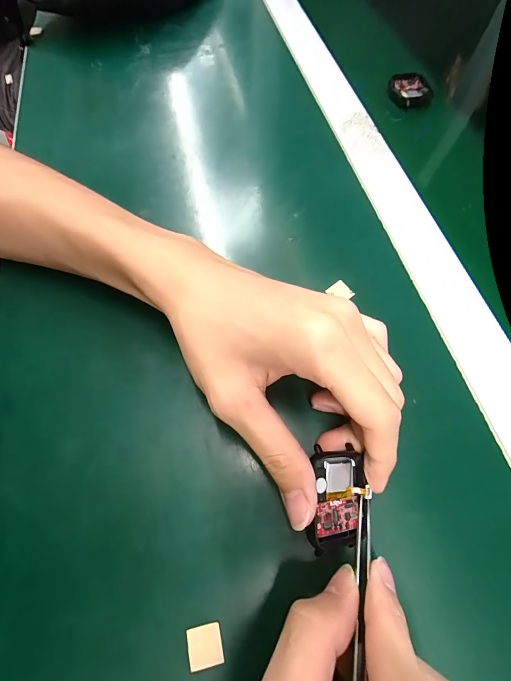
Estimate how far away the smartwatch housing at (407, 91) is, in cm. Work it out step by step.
Opposite edges: (387, 91), (432, 91)
Actual size ≈ 4.6 cm
Size in the image = 432 − 387 = 45 px
Focal length ≈ 320 px
Depth = focal length × actual size / size in the image = 320 × 4.6 / 45 = 32.7 cm
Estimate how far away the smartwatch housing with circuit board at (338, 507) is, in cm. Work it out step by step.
Opposite edges: (348, 444), (342, 545)
Actual size ≈ 5.1 cm
Size in the image = √((348 − 342)² + (545 − 444)²) = 101 px
Depth = focal length × actual size / size in the image = 320 × 5.1 / 101 = 16.2 cm
